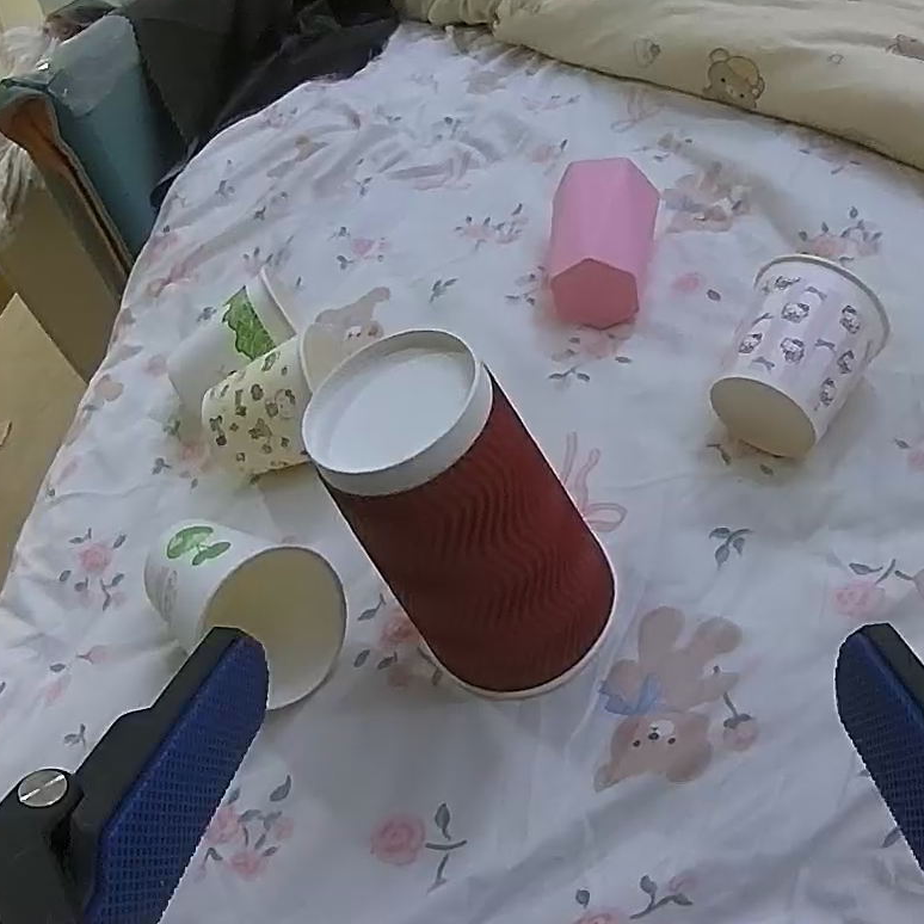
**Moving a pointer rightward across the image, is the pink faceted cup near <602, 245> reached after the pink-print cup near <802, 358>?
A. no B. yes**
A.

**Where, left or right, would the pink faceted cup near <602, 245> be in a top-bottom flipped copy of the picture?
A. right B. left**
A.

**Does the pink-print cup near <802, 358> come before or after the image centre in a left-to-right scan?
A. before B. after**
B.

